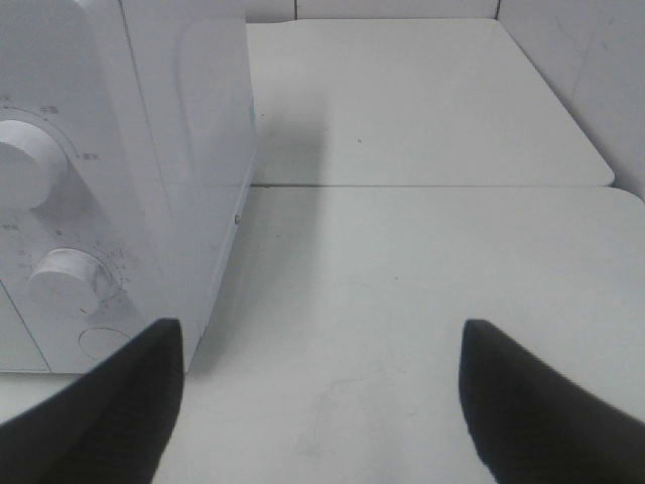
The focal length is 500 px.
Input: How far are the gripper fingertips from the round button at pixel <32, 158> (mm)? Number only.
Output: 168
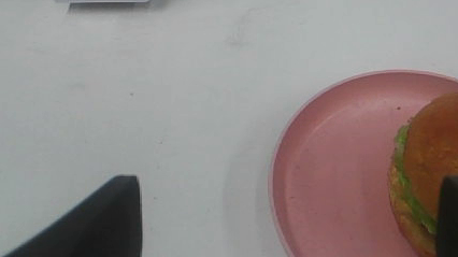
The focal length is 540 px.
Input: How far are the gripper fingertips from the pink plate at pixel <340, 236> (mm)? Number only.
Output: 262
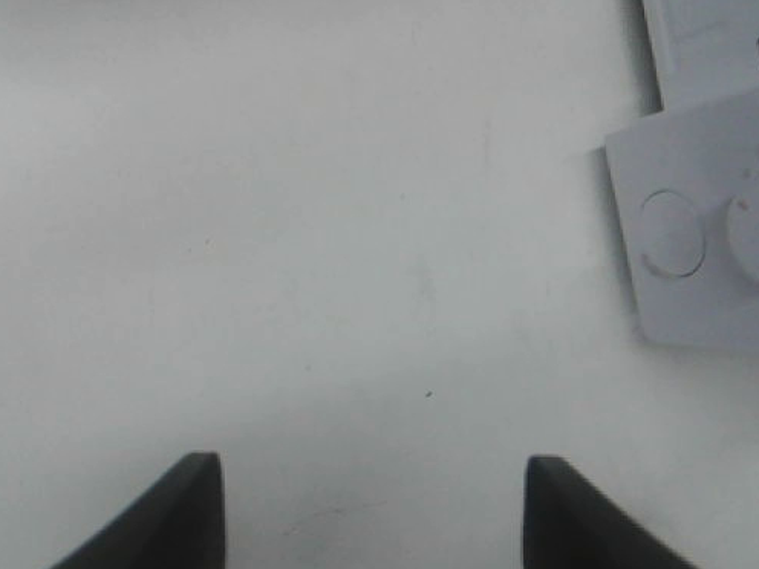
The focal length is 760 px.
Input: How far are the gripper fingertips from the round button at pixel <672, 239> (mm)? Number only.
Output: 239
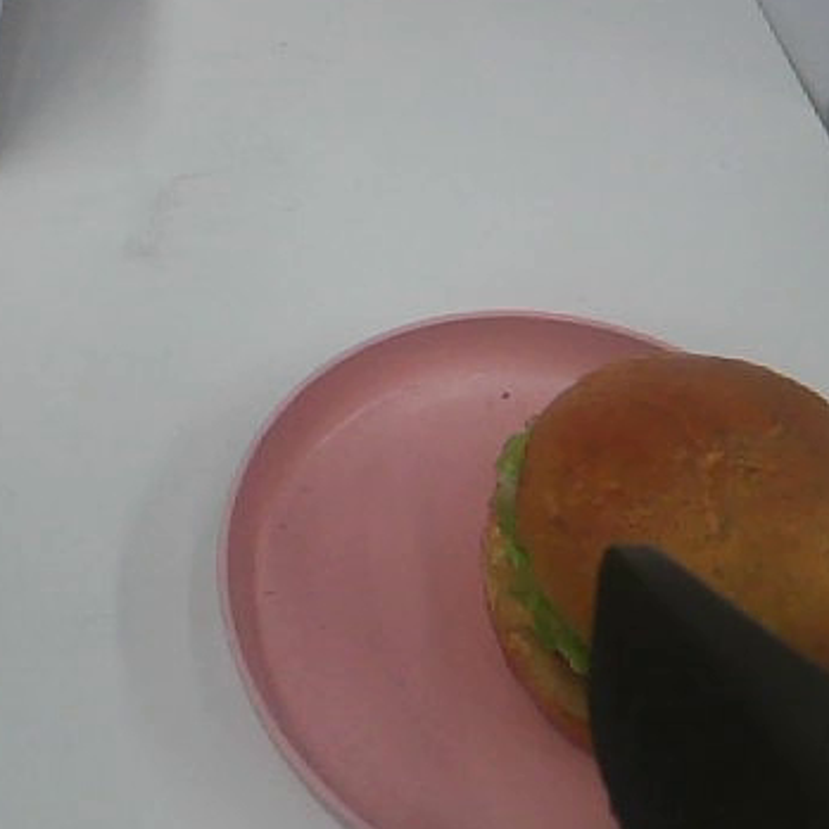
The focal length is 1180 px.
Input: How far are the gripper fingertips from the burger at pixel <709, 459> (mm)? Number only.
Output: 214
